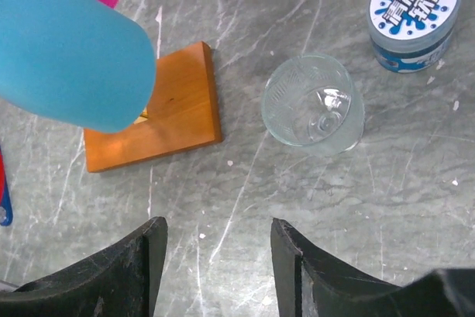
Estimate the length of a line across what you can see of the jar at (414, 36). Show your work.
Physical size: about 5.9 cm
Opposite edges: (370, 36), (451, 36)
Size in the image = 451 - 370 = 81 px
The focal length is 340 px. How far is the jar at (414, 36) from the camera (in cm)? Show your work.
Distance = focal length * physical size / size in the image = 340 * 5.9 / 81 = 24.8 cm
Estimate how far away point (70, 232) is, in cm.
51.8
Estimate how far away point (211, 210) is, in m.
0.40
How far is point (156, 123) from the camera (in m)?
0.42
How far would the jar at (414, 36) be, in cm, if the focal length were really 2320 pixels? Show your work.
Distance = focal length * physical size / size in the image = 2320 * 5.9 / 81 = 169.0 cm
